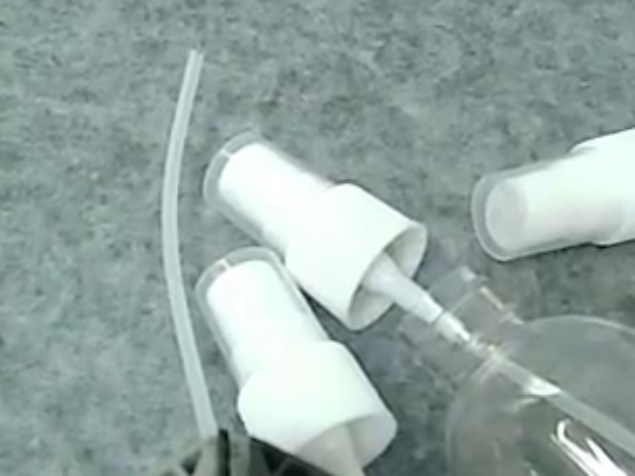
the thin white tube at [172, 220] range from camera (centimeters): 18.0
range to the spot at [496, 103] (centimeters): 20.8
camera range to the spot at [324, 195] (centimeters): 18.0
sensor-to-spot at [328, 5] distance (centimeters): 21.4
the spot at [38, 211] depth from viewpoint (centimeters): 17.9
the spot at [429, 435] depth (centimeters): 17.4
